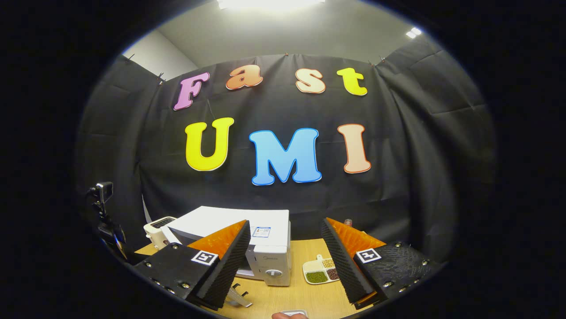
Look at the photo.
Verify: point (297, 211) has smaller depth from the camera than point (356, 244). no
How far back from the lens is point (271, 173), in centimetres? 68.9 cm
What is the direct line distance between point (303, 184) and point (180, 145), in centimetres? 72.0 cm
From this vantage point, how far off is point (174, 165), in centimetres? 62.6 cm
